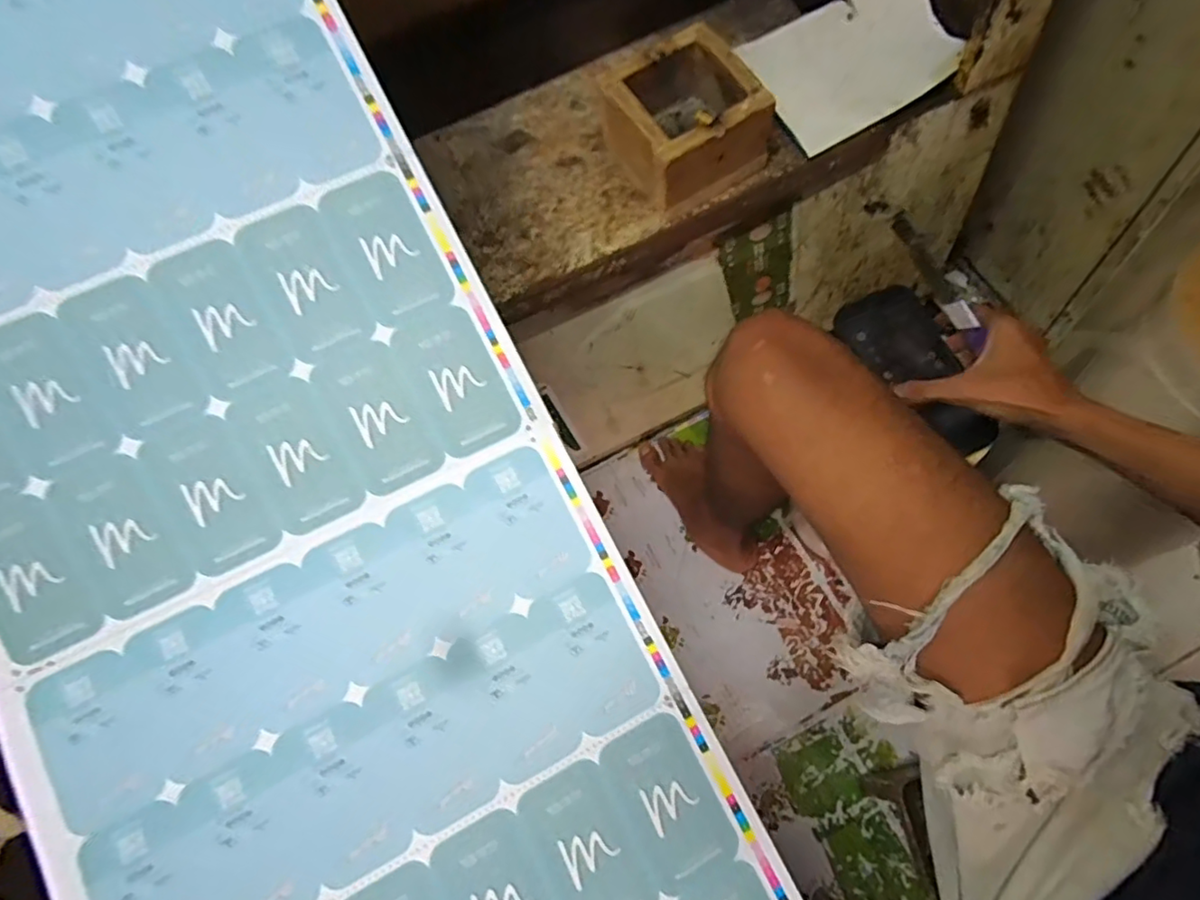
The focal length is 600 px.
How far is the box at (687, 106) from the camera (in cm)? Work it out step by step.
Edges: (615, 159), (757, 77)
True size ≈ 15.5 cm
Size in the image = √((757 − 615)² + (159 − 77)²) = 164 px
Distance from the camera = focal length × true size ÷ size in the image = 600 × 15.5 ÷ 164 = 56.7 cm
